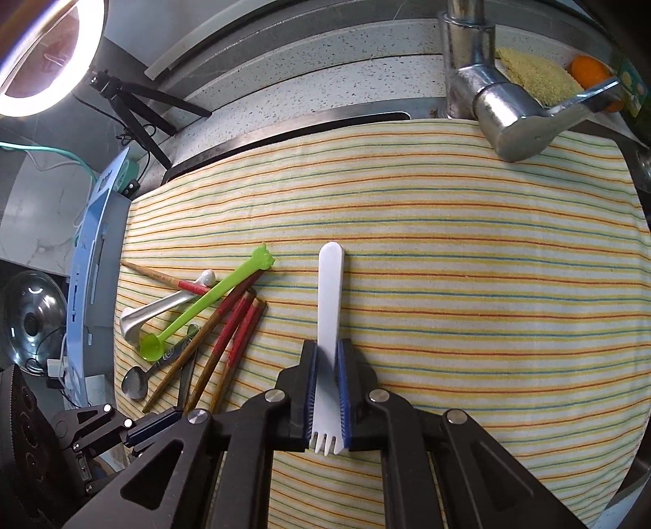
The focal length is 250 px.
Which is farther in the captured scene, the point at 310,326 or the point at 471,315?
the point at 310,326

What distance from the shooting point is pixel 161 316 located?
18.8 cm

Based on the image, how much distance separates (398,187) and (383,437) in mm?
118

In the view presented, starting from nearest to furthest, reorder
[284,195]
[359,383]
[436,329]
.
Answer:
[359,383] < [436,329] < [284,195]

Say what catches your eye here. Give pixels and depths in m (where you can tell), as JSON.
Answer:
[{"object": "chrome faucet", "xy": [488, 94]}, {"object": "white plastic spork", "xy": [332, 285], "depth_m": 0.125}]

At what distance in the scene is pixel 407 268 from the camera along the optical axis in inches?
4.61

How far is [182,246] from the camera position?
0.620 feet

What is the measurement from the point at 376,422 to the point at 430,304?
6.2 cm

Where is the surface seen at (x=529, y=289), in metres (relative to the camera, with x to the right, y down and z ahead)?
(0.097, 0.003, 0.091)

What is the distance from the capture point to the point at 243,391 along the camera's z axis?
141 millimetres

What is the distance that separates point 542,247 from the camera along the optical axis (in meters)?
0.091

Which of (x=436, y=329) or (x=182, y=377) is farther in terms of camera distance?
(x=182, y=377)

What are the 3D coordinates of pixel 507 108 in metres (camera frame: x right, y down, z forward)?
(0.092, -0.089, 0.079)

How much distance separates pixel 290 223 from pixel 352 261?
0.154 feet

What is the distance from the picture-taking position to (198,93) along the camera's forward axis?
250 mm

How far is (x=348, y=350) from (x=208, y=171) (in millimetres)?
192

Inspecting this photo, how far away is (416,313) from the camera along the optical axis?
11.2 cm

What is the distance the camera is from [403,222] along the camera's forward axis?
12.2 cm
